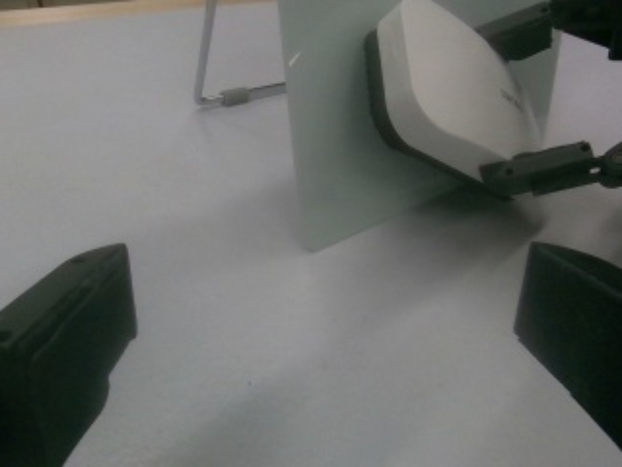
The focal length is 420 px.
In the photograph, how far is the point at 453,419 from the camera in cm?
15.0

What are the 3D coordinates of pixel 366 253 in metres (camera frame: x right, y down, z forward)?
(0.026, 0.010, 0.206)

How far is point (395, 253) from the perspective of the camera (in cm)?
20.9

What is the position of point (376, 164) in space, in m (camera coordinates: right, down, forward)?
(0.031, -0.034, 0.208)

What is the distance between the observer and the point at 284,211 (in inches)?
8.71

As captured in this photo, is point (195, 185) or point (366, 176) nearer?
point (366, 176)

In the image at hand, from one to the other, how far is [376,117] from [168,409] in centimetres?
13.8

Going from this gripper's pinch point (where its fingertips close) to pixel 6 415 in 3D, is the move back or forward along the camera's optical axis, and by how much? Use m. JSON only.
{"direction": "back", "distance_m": 0.057}

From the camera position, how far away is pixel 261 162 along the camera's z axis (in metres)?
0.253

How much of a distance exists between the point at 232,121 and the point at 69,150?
0.343 feet

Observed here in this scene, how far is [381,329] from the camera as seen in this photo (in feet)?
0.570

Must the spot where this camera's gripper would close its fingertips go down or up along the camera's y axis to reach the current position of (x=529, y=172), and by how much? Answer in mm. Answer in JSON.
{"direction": "up", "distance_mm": 31}

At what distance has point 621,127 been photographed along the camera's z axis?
1.187ft

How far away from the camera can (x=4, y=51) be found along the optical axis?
0.331m

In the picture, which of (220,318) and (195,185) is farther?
(195,185)

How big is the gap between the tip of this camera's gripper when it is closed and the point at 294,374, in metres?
0.061

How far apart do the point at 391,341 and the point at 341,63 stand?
0.115 meters

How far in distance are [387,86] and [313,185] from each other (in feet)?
0.167

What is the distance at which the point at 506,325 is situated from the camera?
0.609 ft

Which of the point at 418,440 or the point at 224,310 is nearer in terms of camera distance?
the point at 418,440

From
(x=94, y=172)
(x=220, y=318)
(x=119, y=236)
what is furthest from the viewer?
(x=94, y=172)

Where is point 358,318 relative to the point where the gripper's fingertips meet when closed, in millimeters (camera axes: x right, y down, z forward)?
(17, 29, 63)

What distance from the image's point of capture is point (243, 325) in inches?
6.48

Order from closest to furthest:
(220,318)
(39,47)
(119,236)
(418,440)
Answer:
(418,440)
(220,318)
(119,236)
(39,47)

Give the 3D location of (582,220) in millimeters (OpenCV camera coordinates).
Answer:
(157, -7, 254)

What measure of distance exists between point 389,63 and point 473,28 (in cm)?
6.5

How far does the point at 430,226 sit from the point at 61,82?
0.925 ft
